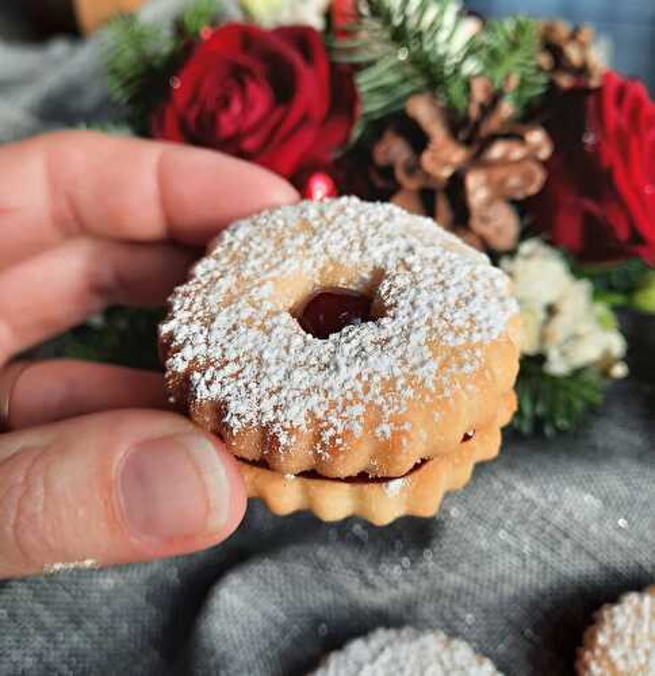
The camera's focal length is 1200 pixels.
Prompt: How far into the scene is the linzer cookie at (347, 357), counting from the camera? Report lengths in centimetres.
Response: 17.0 cm.

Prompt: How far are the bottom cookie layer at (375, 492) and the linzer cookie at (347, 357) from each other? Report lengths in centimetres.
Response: 2.2 cm.

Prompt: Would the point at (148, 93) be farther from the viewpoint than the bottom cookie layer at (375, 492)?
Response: Yes.

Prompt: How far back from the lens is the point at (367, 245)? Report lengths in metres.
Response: 0.186 m.

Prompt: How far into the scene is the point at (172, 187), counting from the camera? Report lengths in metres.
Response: 0.218 m.

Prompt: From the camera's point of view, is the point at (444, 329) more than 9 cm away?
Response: Yes.

